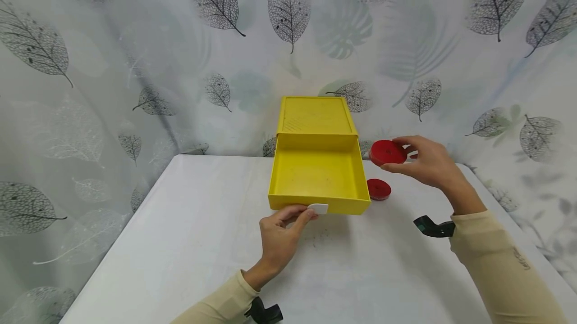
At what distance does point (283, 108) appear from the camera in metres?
0.577

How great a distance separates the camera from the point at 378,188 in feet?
2.011

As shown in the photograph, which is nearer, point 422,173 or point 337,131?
point 422,173

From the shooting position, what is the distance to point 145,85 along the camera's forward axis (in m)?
0.576

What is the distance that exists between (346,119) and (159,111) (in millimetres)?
543

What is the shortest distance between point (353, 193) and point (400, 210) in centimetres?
22.1

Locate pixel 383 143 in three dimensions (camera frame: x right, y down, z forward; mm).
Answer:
(209, -45, 462)

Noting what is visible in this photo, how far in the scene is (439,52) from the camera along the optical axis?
1.677ft

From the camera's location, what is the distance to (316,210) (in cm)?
39.6

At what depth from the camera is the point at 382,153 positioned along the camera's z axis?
0.450 m

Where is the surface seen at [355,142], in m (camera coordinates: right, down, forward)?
(0.159, -0.050, 0.495)

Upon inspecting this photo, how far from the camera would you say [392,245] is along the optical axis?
1.666 feet

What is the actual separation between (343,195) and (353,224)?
0.162 metres

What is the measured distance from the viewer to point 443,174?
0.351m

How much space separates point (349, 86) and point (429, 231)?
0.441 meters

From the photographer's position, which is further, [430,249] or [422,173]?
[430,249]

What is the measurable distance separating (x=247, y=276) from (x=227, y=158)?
46.8cm

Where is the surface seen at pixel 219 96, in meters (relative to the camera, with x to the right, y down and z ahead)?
(-0.200, -0.218, 0.640)

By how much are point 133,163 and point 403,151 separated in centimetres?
67.8

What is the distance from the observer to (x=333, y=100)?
0.605m
